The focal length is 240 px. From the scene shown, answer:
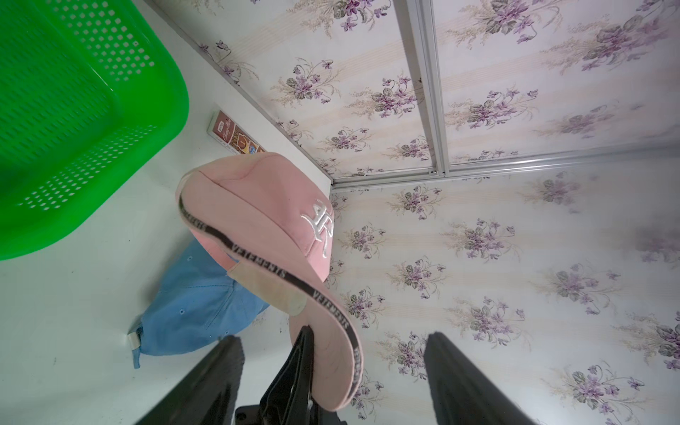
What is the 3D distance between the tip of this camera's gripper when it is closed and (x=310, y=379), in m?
0.11

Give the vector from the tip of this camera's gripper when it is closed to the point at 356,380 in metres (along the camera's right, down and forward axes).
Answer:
(0.012, 0.047, 0.050)

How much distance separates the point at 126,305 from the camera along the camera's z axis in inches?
12.90

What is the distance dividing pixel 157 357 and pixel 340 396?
35.3cm

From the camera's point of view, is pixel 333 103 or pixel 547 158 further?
pixel 547 158

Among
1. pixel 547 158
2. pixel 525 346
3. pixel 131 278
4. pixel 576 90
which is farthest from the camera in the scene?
pixel 547 158

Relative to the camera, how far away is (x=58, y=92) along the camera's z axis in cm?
27.6

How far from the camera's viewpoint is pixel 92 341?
0.970 feet

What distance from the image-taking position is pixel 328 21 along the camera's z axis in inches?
16.15

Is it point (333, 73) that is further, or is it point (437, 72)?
point (333, 73)

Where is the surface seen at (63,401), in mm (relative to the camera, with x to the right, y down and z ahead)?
(-311, 206, 272)

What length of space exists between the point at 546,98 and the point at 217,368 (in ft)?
2.33

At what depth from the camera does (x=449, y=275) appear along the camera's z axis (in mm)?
729

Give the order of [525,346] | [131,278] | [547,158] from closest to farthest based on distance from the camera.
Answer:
[131,278]
[525,346]
[547,158]

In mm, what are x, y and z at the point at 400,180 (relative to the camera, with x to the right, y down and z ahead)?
(228, -96, 835)

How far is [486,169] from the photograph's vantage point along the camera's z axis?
0.74 metres

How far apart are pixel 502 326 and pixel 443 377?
743mm

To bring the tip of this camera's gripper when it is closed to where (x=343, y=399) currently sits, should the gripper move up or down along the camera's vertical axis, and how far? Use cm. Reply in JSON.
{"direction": "down", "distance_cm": 6.2}

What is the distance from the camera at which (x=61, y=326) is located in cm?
27.3

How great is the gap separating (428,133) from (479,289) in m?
0.45

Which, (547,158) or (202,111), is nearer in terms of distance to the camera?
(202,111)

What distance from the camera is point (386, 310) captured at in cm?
77.6

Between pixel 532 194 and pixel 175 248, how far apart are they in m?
0.89

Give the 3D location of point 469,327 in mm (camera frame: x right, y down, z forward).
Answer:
(381, 311, 676)

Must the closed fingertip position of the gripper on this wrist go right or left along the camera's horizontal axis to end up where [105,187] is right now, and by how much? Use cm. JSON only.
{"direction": "left", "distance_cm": 23.1}

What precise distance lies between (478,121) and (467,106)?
0.216ft

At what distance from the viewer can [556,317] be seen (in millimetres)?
607
